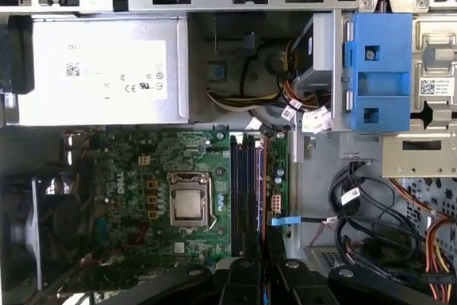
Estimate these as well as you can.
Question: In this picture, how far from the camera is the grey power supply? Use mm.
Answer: 231

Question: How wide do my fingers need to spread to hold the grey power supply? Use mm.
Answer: 75

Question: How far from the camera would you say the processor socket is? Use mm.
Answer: 379

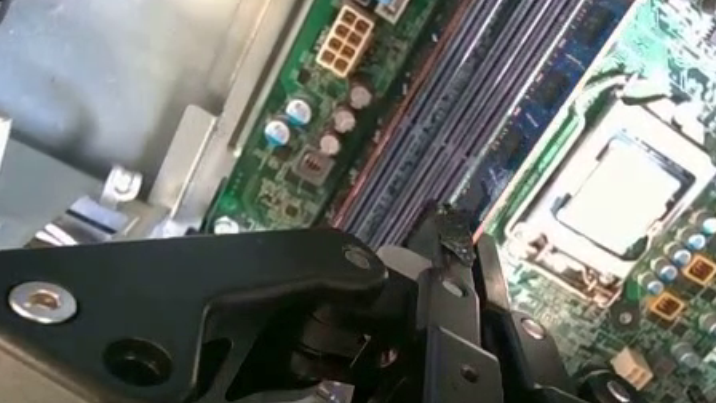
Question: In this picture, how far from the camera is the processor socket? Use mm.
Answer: 218

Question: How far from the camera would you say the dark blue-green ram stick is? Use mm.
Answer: 199

